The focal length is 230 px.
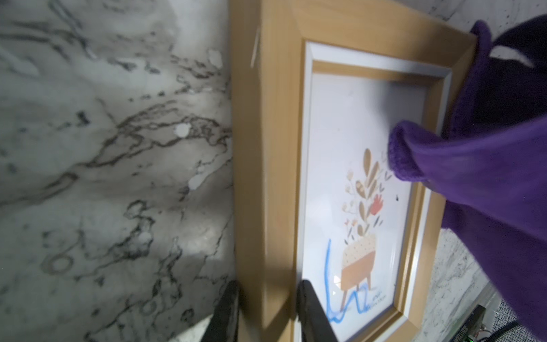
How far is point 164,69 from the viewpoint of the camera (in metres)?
0.06

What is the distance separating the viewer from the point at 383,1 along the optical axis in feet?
0.26

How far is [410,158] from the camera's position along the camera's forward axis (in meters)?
0.11

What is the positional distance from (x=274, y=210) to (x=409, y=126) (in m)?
0.08

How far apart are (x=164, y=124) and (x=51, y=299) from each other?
0.06 metres

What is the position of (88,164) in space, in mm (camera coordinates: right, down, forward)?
(-50, -2, 59)

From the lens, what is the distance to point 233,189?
8.6 centimetres

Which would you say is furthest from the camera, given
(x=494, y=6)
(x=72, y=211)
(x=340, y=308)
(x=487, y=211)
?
(x=494, y=6)

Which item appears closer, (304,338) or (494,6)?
(304,338)

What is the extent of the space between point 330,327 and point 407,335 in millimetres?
152

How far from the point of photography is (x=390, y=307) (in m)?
0.16

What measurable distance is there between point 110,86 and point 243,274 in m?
0.07

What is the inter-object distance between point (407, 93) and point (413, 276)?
106mm

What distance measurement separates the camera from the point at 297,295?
84mm

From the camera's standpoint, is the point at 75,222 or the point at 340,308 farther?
the point at 340,308

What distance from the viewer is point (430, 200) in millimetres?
135

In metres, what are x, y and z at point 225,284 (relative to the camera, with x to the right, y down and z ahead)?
(-0.020, 0.043, 0.095)

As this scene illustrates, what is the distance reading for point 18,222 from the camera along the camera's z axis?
0.05 metres

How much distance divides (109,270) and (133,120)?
4.4 cm

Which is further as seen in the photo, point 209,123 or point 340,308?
point 340,308

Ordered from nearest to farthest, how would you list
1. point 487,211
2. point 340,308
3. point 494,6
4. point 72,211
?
1. point 72,211
2. point 487,211
3. point 340,308
4. point 494,6

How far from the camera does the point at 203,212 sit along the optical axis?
0.08 metres

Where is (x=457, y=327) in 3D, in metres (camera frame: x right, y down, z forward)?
(0.283, 0.225, 0.388)
